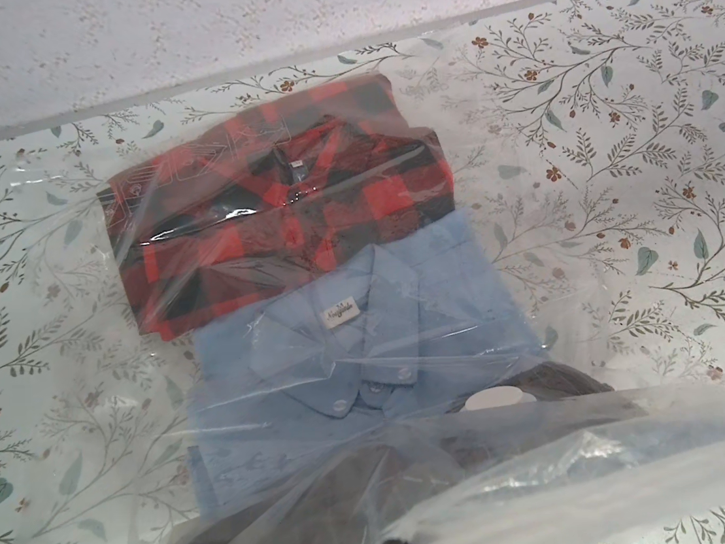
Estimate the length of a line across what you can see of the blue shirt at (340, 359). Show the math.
Physical size: about 29.3 cm
Edges: (195, 428), (502, 283)
Size in pixels = sqrt((502 - 195)^2 + (428 - 283)^2) = 340 px
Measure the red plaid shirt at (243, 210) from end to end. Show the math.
Physical size: about 33.4 cm
Edges: (120, 261), (432, 132)
Size in pixels = sqrt((432 - 120)^2 + (261 - 132)^2) = 338 px
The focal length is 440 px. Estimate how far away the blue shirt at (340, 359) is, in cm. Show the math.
Distance from the camera = focal length * physical size / size in pixels = 440 * 29.3 / 340 = 37.9 cm
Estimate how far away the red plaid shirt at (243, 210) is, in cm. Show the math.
Distance from the camera = focal length * physical size / size in pixels = 440 * 33.4 / 338 = 43.5 cm
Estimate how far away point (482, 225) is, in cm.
43.7
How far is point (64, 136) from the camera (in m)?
0.477
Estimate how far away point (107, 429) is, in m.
0.373
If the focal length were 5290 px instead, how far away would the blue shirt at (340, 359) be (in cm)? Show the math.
Distance from the camera = focal length * physical size / size in pixels = 5290 * 29.3 / 340 = 455.9 cm
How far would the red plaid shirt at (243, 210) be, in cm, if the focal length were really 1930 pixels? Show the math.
Distance from the camera = focal length * physical size / size in pixels = 1930 * 33.4 / 338 = 190.7 cm
